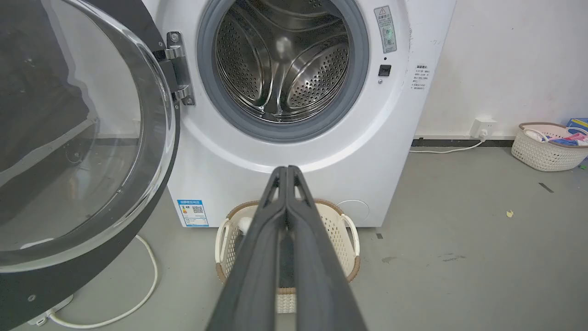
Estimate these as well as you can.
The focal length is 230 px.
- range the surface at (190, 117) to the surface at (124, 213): 26.2 cm
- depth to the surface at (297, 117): 51.7 cm
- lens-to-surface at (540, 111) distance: 103.4 cm
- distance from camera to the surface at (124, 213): 28.9 cm
